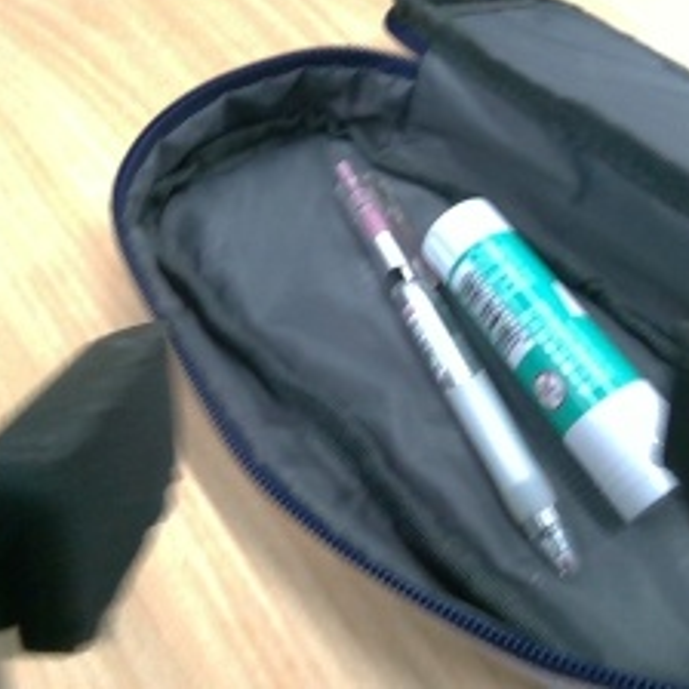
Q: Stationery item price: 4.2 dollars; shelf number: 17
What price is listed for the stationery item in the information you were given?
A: 4.2 dollars
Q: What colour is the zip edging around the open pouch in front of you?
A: Dark navy blue
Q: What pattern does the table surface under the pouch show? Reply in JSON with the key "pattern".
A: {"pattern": "wood grain"}
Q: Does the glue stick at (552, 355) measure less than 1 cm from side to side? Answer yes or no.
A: No.
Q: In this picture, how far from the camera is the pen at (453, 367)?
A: 18.5 cm.
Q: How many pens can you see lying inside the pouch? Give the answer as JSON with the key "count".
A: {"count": 1}
